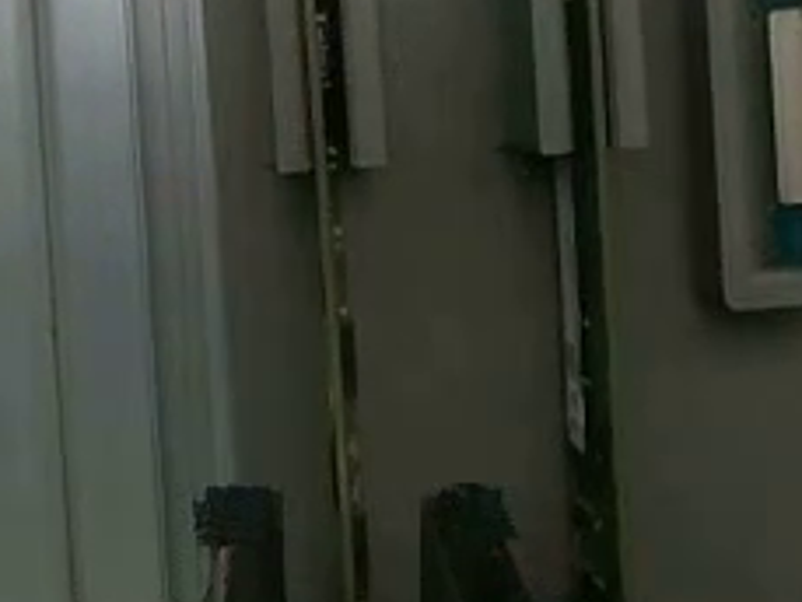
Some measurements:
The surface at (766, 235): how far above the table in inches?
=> ~0.7 inches
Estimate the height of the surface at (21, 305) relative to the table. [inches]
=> ~0.0 inches
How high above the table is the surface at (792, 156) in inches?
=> ~0.8 inches
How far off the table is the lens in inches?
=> ~8.6 inches
